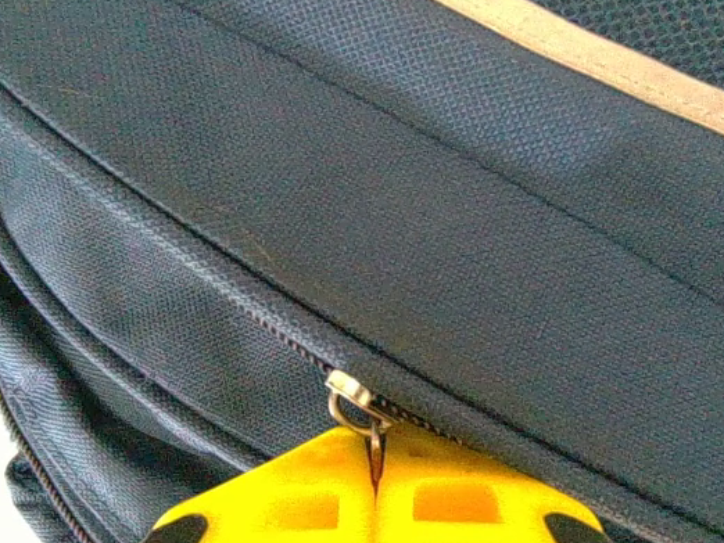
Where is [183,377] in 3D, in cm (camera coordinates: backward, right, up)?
(-10.9, -3.5, -2.1)

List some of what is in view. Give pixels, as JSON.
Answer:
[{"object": "student bag", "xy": [479, 196]}]

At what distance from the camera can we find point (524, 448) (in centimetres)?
7.6

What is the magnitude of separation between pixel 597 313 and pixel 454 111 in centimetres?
4.4

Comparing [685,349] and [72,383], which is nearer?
[685,349]

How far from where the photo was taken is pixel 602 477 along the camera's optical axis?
0.248 feet

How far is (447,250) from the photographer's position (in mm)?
89

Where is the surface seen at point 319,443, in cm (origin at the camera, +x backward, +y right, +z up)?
(-8.5, -0.7, -2.7)

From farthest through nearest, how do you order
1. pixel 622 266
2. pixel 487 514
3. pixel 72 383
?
1. pixel 72 383
2. pixel 622 266
3. pixel 487 514

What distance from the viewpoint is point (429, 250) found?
0.089 metres

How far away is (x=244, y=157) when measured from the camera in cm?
9.2

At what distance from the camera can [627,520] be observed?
73mm

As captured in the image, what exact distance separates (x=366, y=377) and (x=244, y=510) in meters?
0.024

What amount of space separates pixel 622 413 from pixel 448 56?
0.068 m

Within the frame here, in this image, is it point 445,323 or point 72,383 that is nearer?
point 445,323

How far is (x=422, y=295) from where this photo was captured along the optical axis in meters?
0.086

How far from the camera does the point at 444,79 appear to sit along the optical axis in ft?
0.324

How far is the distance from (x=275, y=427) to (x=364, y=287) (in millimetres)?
39
